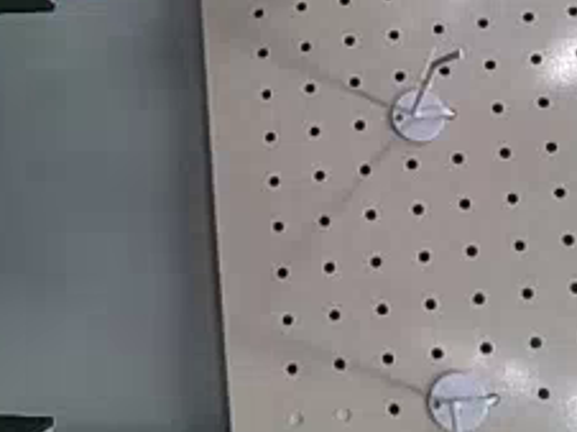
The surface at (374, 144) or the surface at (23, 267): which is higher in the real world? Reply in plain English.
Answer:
The surface at (374, 144) is higher.
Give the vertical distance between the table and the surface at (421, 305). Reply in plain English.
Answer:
Its height is 2.5 centimetres.
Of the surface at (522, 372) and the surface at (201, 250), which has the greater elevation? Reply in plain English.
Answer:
It's the surface at (522, 372).
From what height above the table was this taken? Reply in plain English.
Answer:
It's 36.5 centimetres up.
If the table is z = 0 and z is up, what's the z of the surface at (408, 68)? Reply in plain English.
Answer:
Its height is 2.7 centimetres.
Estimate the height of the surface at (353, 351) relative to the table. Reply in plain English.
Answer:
Its height is 2.5 centimetres.
